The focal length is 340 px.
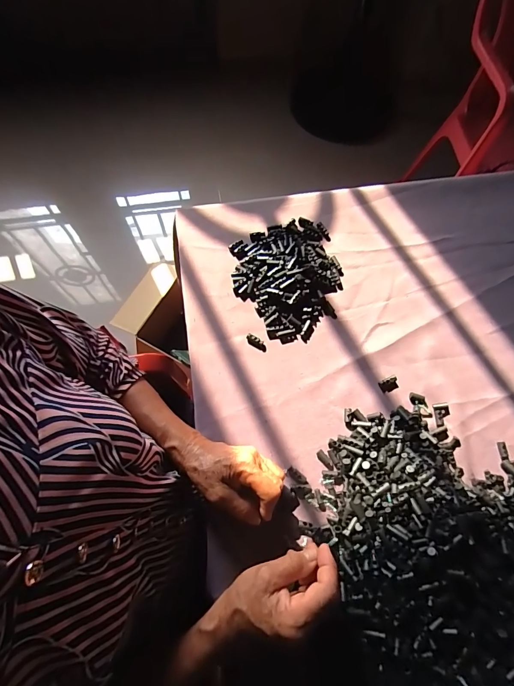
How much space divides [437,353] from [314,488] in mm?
251

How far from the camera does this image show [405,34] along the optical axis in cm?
111.8

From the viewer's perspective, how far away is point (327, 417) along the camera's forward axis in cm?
44.7

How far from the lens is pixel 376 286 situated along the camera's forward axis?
516 mm

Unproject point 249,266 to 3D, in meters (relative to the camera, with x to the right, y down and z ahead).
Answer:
(-0.012, -0.114, 0.512)

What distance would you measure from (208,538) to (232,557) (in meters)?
0.04

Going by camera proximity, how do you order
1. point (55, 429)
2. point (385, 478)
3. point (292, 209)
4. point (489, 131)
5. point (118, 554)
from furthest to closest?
point (489, 131), point (292, 209), point (385, 478), point (118, 554), point (55, 429)

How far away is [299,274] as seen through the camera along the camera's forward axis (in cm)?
49.1

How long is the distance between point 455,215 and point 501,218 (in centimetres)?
7.0

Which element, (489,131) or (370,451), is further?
(489,131)

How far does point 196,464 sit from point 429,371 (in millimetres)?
327

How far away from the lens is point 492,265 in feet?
1.74

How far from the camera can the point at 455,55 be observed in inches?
43.51

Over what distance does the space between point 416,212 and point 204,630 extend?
24.32 inches

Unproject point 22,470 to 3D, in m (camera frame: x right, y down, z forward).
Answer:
(-0.138, 0.075, 0.202)

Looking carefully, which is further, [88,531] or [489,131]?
[489,131]

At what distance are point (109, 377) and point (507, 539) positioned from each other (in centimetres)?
49.7

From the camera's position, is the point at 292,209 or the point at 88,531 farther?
the point at 292,209

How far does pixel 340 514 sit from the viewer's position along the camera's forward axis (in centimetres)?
40.2

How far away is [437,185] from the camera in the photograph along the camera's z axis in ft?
1.90

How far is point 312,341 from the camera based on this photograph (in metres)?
0.48

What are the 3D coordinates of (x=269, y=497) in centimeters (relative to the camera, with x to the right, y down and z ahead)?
(1.2, 15.7, 35.0)

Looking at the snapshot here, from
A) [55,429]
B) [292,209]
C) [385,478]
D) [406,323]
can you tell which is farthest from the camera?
[292,209]
